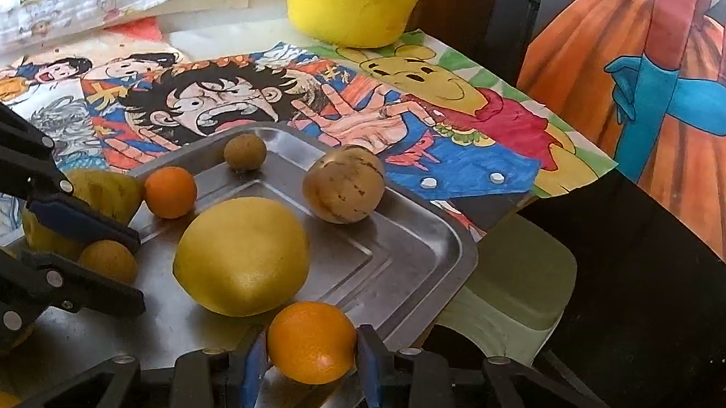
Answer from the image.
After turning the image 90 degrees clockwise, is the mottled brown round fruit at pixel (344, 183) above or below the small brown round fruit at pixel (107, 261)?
below
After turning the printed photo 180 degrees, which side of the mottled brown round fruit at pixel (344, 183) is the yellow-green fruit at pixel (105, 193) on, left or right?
right
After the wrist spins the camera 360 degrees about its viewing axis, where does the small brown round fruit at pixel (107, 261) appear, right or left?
left
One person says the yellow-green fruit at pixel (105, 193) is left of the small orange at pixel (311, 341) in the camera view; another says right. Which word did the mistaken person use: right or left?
right
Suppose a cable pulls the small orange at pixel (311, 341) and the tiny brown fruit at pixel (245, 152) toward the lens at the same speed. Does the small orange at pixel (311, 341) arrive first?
yes
